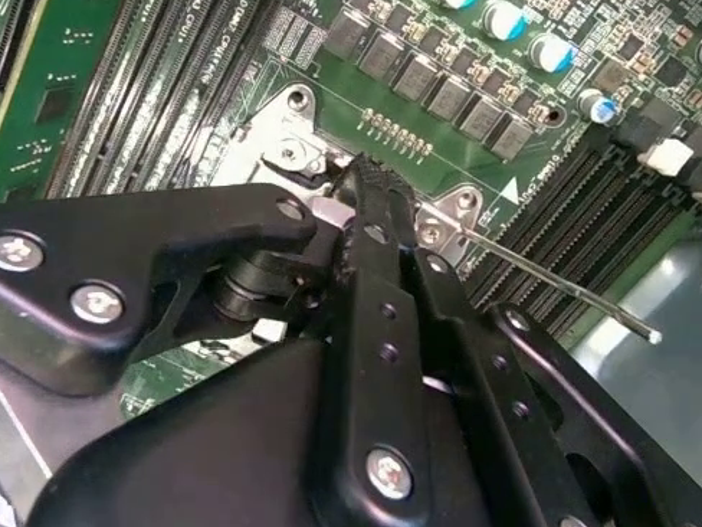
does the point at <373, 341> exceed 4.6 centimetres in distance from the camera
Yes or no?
yes
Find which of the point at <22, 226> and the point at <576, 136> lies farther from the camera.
point at <576, 136>
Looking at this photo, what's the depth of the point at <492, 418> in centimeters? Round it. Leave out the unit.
8
